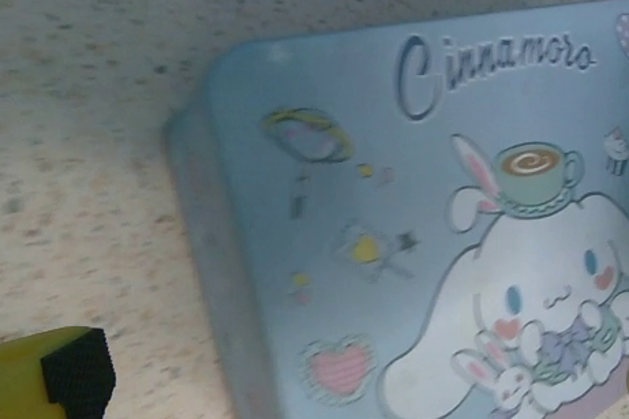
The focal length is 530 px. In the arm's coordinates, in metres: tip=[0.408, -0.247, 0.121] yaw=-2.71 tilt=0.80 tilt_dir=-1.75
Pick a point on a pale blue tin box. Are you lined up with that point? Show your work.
Pale blue tin box: pixel (445, 220)
Going straight down, the gripper lands at: (297, 331)
Gap right in the picture ≈ 0.042 m
Gap up in the picture ≈ 0.026 m
Picture right, in the arm's axes = (cos(yaw), sin(yaw)) = (cos(-2.71), sin(-2.71)) = (-0.908, -0.418)
Picture up, in the arm's axes = (-sin(yaw), cos(yaw)) = (0.418, -0.908)
Move = gap right × picture right + gap up × picture up = 0.042 × (-0.908, -0.418) + 0.026 × (0.418, -0.908) = (-0.027, -0.041) m
Target = tip + move = (0.408, -0.247) + (-0.027, -0.041) = (0.381, -0.288) m
Distance to move = √((-0.027)² + (-0.041)²) = 0.049 m
Lined up (within 0.02 m)? 0.049 ≥ 0.02, so no
